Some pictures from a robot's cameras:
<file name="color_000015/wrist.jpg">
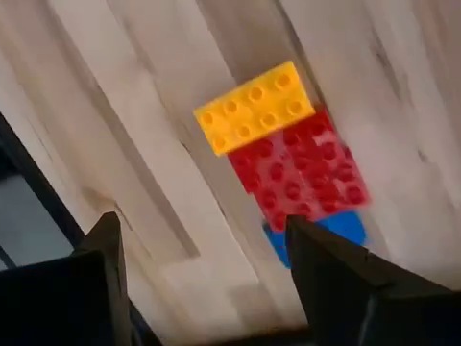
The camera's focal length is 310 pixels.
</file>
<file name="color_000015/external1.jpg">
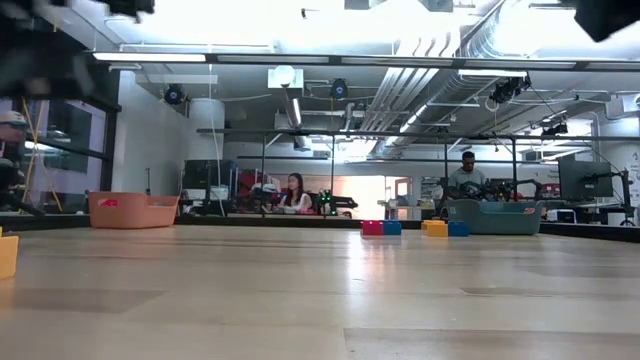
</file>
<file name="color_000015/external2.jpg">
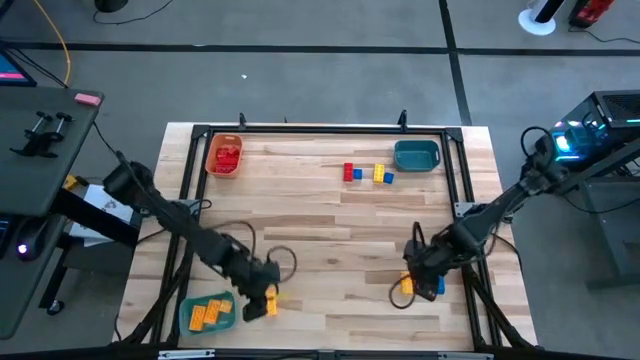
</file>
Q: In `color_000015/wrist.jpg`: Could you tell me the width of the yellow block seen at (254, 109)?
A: Around 3.3 centimetres.
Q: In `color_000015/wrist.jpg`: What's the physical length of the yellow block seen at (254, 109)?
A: Around 6.4 centimetres.
